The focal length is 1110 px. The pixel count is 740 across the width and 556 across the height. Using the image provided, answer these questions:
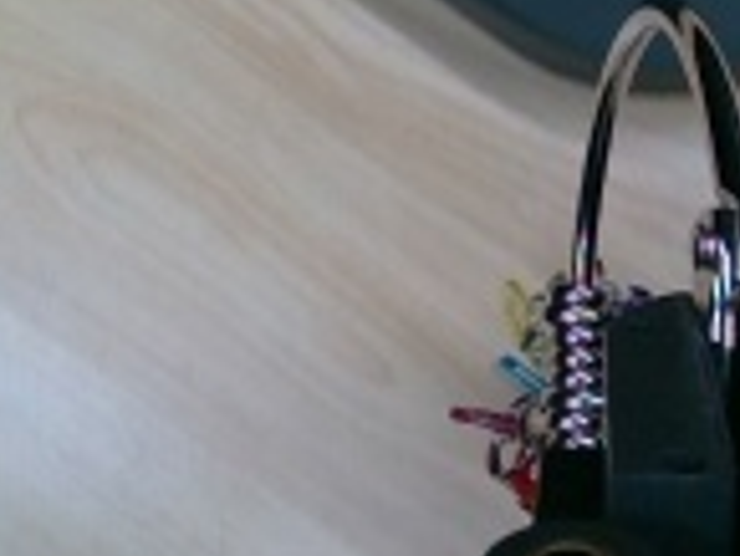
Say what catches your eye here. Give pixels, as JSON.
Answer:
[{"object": "key ring", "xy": [660, 124]}]

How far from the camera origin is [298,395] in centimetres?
31.8

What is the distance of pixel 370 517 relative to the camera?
1.024 ft

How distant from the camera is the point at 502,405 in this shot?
0.308m

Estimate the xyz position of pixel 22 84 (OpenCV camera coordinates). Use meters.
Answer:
(-0.091, -0.052, 0.336)

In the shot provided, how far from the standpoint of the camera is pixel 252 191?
0.324 m

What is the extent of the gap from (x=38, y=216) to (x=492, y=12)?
0.137m

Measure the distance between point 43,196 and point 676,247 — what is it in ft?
0.573

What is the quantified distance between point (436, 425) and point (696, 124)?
0.112 m

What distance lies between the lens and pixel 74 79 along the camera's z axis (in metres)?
0.334

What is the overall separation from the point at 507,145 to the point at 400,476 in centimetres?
9.7

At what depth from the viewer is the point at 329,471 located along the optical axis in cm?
31.5

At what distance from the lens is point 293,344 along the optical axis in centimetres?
31.9

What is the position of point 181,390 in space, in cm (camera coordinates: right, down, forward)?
(-5.0, 3.1, 32.3)

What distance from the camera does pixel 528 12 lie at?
31.4 centimetres

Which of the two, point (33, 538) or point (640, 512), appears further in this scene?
point (33, 538)

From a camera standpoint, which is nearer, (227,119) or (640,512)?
(640,512)
